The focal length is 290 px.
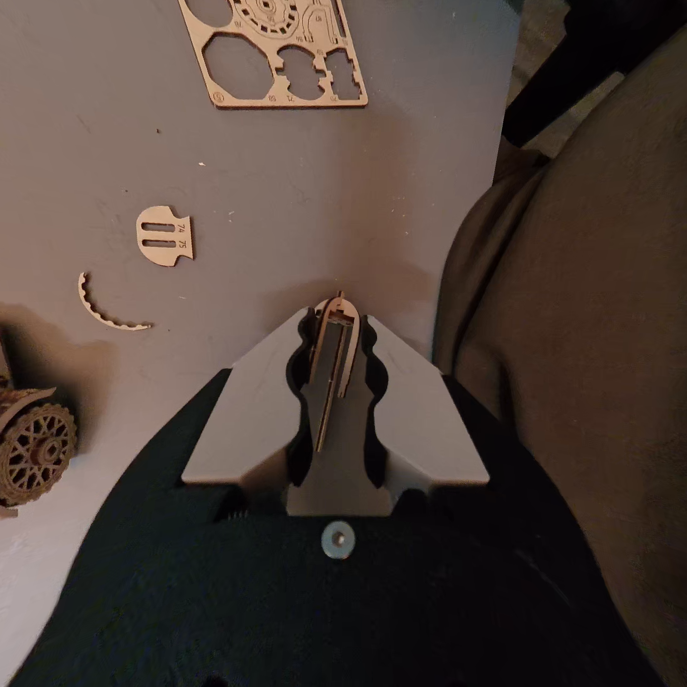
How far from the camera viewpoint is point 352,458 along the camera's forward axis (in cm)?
17.1

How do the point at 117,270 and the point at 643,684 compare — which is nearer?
the point at 643,684

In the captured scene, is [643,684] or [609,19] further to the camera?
[609,19]

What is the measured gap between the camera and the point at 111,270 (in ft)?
0.417

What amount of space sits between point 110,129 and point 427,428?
17.9 centimetres

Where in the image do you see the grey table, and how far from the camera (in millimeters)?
(297, 204), 160 millimeters

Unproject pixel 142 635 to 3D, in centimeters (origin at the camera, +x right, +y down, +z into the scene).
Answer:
(-2.8, 4.1, 4.0)

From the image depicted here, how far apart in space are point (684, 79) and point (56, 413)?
324mm

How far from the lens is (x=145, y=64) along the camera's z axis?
13.3cm

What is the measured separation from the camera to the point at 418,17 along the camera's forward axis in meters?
0.192

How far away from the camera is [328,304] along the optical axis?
0.144 metres

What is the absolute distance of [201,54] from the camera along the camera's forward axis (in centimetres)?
13.9

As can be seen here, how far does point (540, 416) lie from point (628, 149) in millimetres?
150

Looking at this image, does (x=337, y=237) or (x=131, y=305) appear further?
(x=337, y=237)

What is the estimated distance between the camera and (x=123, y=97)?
13.0 cm

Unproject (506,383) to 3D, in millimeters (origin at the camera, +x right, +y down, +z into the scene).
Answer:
(88, 21, 155)

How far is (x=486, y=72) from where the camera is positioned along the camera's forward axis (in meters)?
0.216

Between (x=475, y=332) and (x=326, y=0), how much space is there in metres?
0.208
